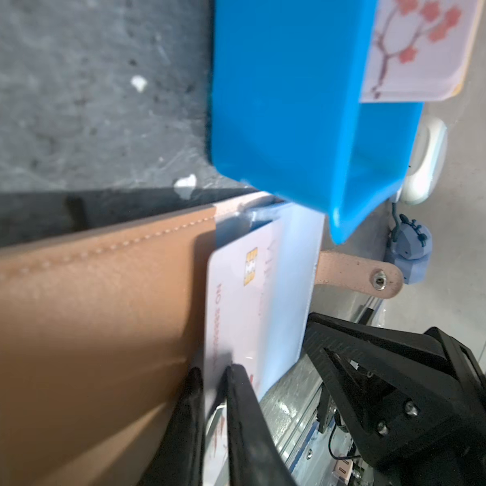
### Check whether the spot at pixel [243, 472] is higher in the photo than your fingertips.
no

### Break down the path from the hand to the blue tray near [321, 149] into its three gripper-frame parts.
2.0 cm to the right, 7.8 cm up, 1.0 cm back

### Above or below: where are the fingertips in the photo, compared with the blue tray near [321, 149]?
below

